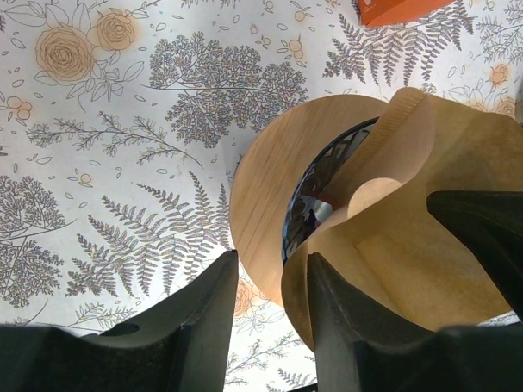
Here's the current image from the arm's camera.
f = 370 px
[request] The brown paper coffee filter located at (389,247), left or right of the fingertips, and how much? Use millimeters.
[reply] With respect to the gripper tips, the lateral displacement of the brown paper coffee filter located at (389,247) is 53 mm right.
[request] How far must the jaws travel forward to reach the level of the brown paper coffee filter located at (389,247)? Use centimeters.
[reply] Counting only the direction the gripper points, the brown paper coffee filter located at (389,247) is ahead of the jaw tips by 1.5 cm.
